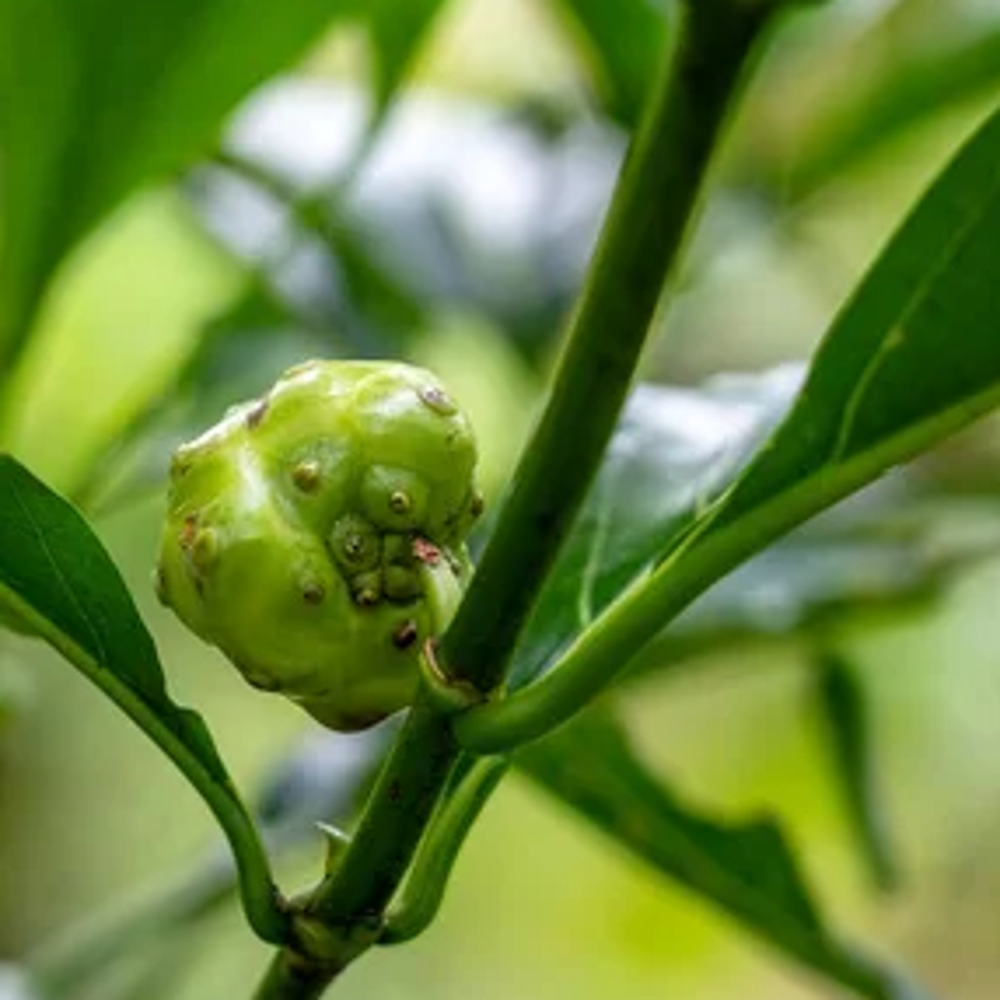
Does point (459,281) or the green stem at (519,540) sit farther from the camera? -> Looks like point (459,281).
Camera-to-green unripe fruit at (326,533) range? -> Approximately 349 mm.
I'd like to know the distance between the green unripe fruit at (326,533) and point (459,281). -> The distance is about 255 mm.
Between point (393,449) and the green stem at (519,540), what's the distance? -> About 22 mm apart.
What is the distance between point (935,295) and point (263,606), measured point to point? -> I'd say 76 mm.
I'd like the distance from the camera to point (935,295). -> Looks like 346 mm.
